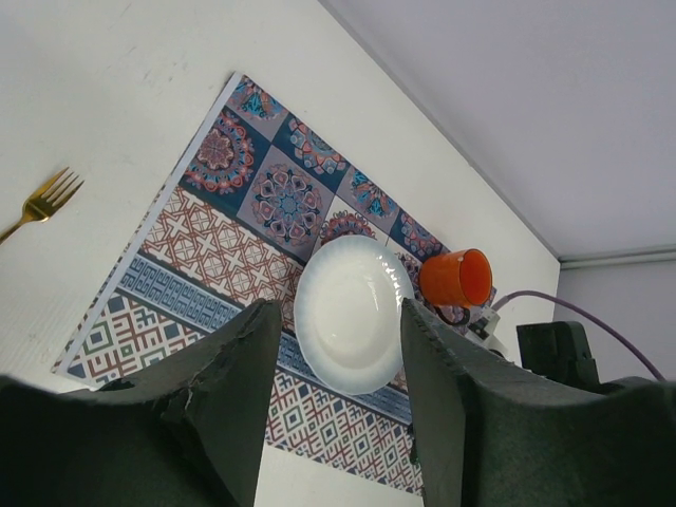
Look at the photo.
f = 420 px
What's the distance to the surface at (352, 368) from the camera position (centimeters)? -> 54.5 cm
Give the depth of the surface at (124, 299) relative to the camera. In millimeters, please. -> 415 mm
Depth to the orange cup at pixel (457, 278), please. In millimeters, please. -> 620 mm
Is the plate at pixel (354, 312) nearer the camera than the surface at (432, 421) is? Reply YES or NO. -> NO
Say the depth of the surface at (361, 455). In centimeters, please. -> 57.4 cm
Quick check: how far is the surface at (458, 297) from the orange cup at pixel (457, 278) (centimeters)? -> 3.0 cm
